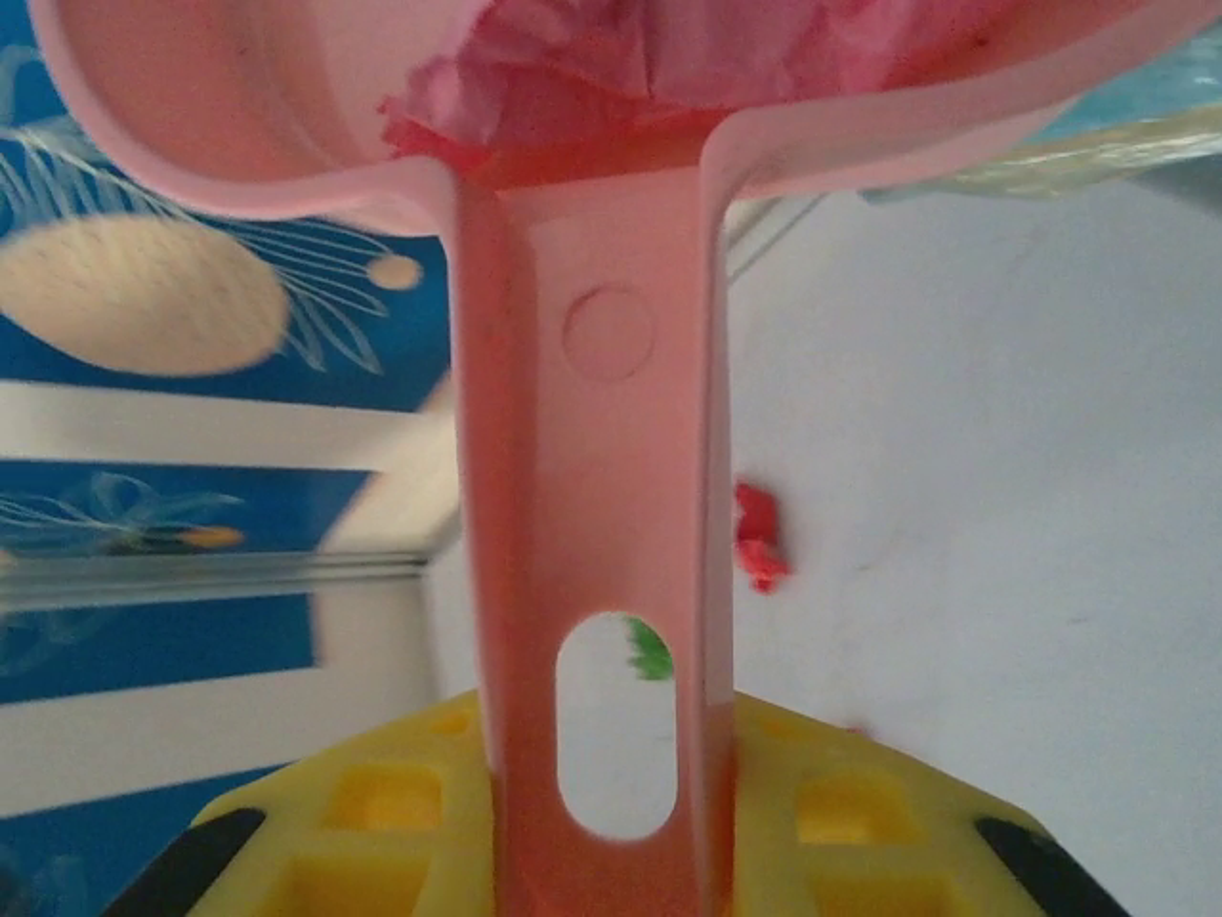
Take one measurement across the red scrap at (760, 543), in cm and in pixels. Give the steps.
Actual span ~ 7.5 cm
Opposite edges: (748, 482), (770, 593)
Span in pixels = sqrt((770 - 748)**2 + (593 - 482)**2) = 113 px
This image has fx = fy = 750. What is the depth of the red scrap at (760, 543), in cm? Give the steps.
Depth = focal length * actual span / span in pixels = 750 * 7.5 / 113 = 49.8 cm
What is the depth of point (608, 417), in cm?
7.4
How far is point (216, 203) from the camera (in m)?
0.079
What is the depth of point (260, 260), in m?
0.480
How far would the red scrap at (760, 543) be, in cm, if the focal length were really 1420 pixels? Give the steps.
Depth = focal length * actual span / span in pixels = 1420 * 7.5 / 113 = 94.2 cm
